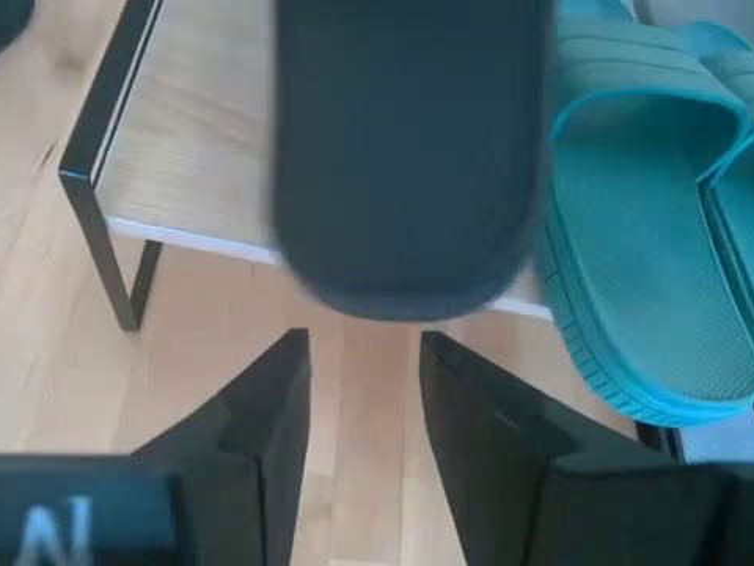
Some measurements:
Question: So if the arm pushes the gripper 400 millimeters forward, do the fingertips end up past the green slide at x=652, y=120 or not?
Answer: yes

Question: From the camera's perspective, does the hand sit right or left of the green slide at x=652, y=120?
Answer: left

Question: Down or up — which way should the gripper shift in the frame to retreat from the green slide at x=652, y=120?
Answer: down

